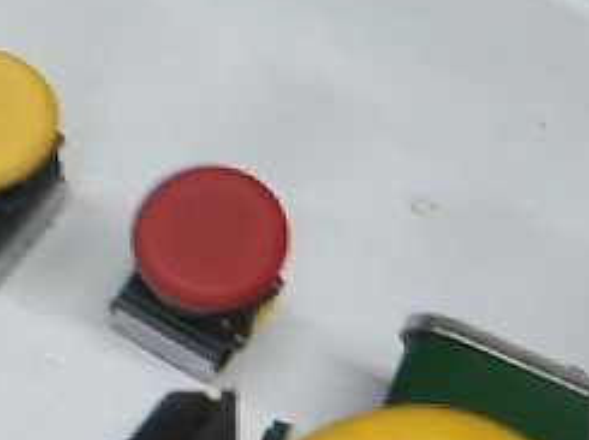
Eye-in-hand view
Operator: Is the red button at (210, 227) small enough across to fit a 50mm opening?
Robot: yes
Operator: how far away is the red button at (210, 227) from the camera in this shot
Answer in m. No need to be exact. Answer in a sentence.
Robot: The camera is separated from the red button at (210, 227) by 0.28m.
